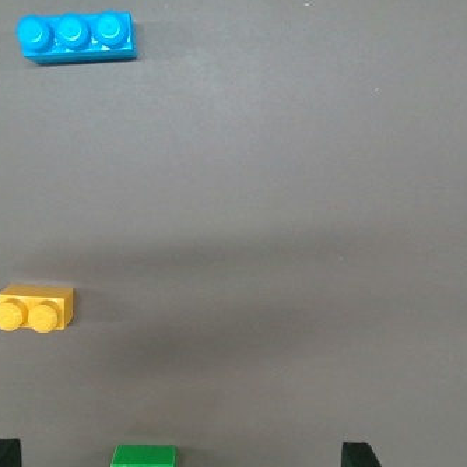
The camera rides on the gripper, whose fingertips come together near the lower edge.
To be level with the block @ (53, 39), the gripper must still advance 31 centimeters.
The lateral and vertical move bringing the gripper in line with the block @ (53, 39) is 13 centimeters left and 21 centimeters up.
